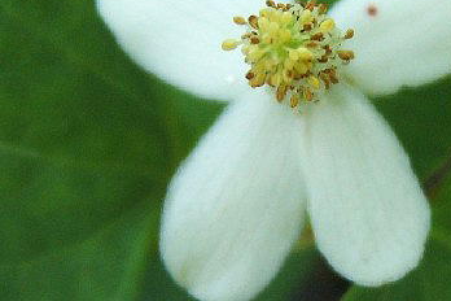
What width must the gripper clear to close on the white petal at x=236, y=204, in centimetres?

0.8

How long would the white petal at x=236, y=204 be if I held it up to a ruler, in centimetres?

1.3

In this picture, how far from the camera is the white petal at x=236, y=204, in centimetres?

8.4

